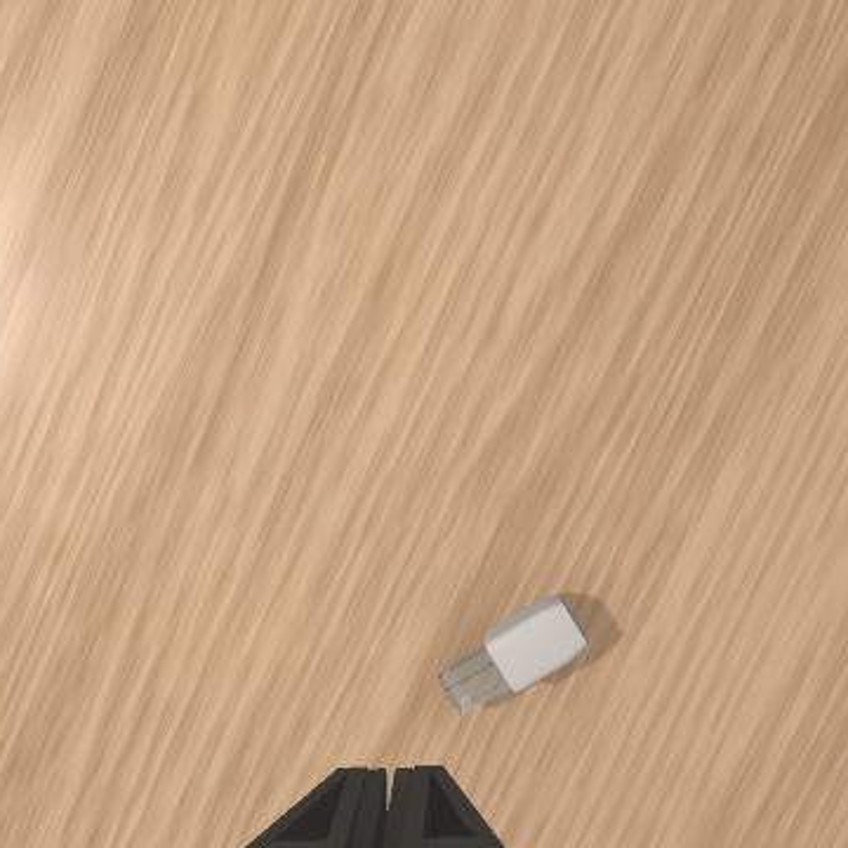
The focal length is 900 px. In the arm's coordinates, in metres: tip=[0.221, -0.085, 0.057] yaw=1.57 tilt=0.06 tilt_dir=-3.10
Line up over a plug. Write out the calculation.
Plug: pixel (514, 656)
Spot straight below the gripper: (440, 531)
Offset right in the picture ≈ 0.018 m
Offset up in the picture ≈ -0.029 m
Picture right, in the arm's axes = (cos(yaw), sin(yaw)) = (cos(1.57), sin(1.57)) = (0.001, 1.000)
Picture up, in the arm's axes = (-sin(yaw), cos(yaw)) = (-1.000, 0.001)
Move = offset right × picture right + offset up × picture up = 0.018 × (0.001, 1.000) + (-0.029) × (-1.000, 0.001) = (0.029, 0.018) m
New position = tip + move = (0.221, -0.085) + (0.029, 0.018) = (0.250, -0.067) m
Distance to move = √(0.029² + 0.018²) = 0.034 m
Already lined up (within 0.02 m)? 0.034 ≥ 0.02, so no
